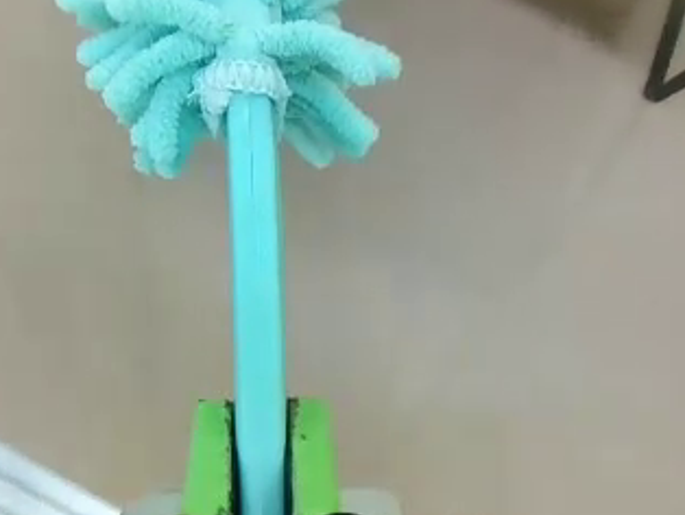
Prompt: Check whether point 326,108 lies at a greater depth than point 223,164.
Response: No.

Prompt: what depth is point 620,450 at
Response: Approximately 18.6 inches.

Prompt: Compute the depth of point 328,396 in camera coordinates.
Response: Approximately 18.9 inches.

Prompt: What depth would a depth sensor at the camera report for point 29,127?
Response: Approximately 19.2 inches.

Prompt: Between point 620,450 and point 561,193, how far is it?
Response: Approximately 6.4 inches.

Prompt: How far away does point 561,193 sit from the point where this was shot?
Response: Approximately 18.8 inches.

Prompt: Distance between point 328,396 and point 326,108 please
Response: Approximately 13.5 inches.

